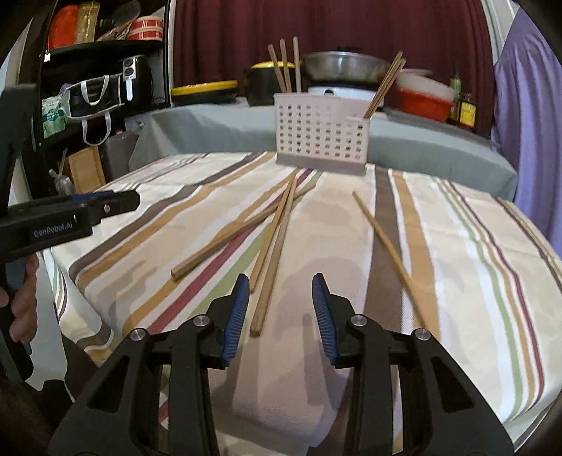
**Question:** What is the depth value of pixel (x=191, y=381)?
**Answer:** 4.8 cm

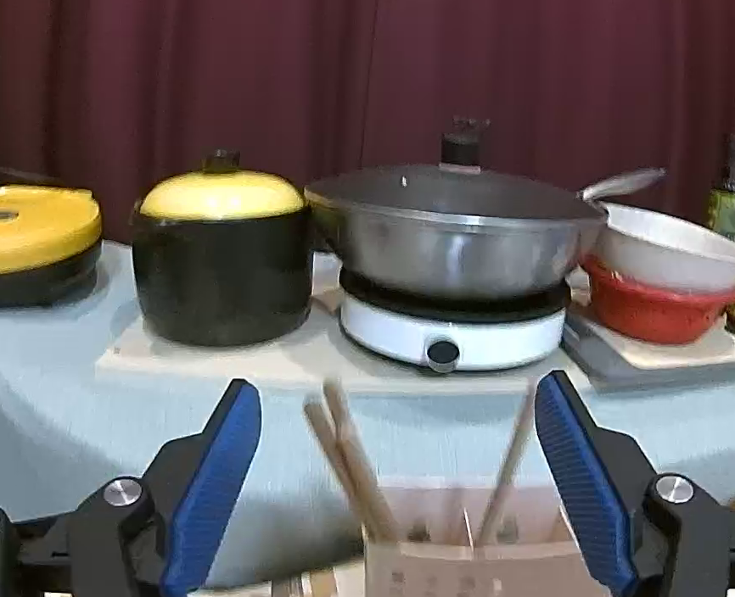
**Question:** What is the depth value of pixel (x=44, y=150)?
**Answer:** 84.6 cm

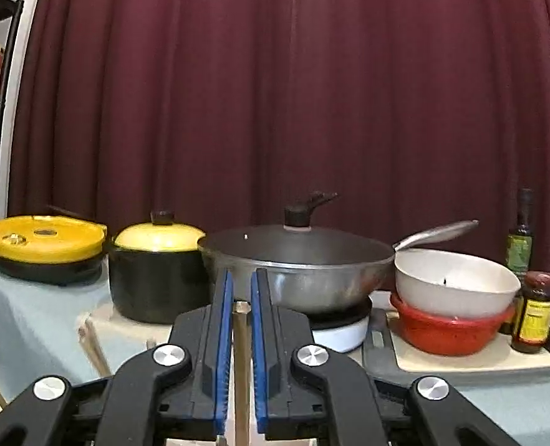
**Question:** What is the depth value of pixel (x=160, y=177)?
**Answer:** 110.5 cm

